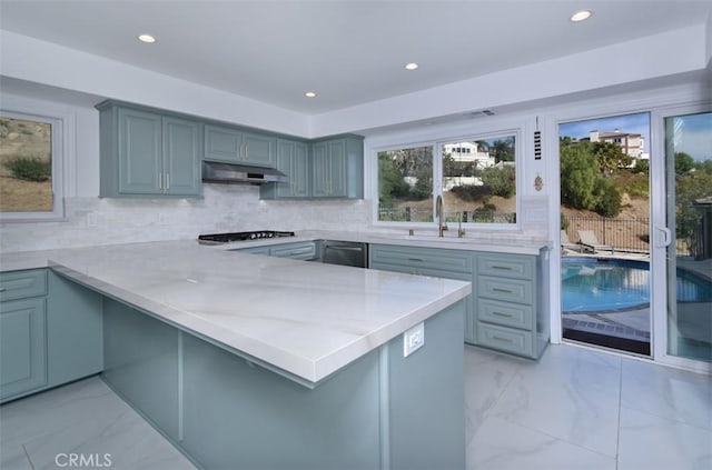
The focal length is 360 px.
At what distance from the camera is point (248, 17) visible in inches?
88.7

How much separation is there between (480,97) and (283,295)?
282 cm

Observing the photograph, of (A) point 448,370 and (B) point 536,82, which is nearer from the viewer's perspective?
(A) point 448,370

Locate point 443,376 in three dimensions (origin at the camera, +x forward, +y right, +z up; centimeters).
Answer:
(141, 34, -56)

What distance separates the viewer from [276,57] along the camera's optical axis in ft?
9.32

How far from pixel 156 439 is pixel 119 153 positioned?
2202mm

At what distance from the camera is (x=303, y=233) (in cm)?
452

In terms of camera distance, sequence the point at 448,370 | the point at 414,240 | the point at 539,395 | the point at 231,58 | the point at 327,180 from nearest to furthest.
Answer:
the point at 448,370
the point at 539,395
the point at 231,58
the point at 414,240
the point at 327,180

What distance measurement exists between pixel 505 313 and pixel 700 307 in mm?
1419

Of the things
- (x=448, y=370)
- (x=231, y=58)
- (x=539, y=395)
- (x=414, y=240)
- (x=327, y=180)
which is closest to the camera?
(x=448, y=370)

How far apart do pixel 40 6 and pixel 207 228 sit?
2202mm

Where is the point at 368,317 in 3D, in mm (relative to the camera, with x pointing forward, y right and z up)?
(1047, 38, -242)

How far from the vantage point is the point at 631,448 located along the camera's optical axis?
73.4 inches

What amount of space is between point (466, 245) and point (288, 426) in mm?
2372

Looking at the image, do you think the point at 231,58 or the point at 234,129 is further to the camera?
the point at 234,129

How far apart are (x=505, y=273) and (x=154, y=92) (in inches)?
133

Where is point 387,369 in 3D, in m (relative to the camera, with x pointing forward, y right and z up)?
(1.10, 0.10, -0.41)

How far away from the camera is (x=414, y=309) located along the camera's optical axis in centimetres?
114

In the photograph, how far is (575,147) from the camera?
3293mm

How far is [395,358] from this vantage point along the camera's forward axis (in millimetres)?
1130

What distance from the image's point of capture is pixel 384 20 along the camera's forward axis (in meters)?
2.32

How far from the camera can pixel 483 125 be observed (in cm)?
365

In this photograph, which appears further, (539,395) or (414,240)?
(414,240)
